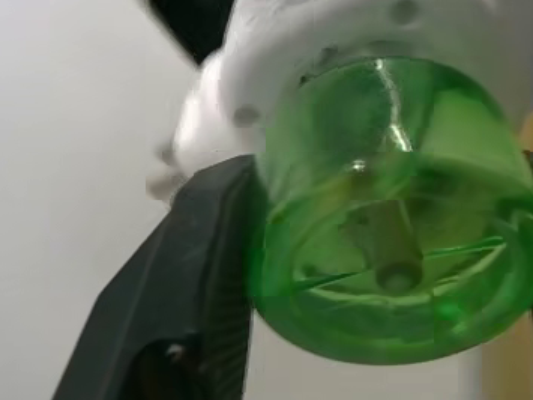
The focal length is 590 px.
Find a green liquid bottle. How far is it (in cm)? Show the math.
Pixel: (403, 251)
Opposite edges: (400, 59), (400, 363)
Apparent span = 363 − 59 = 304 px
True span ≈ 4.5 cm
Distance from the camera = focal length × true span / apparent span = 590 × 4.5 / 304 = 8.7 cm
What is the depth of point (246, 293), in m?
0.080
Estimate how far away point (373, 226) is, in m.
0.080
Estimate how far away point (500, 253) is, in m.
0.076
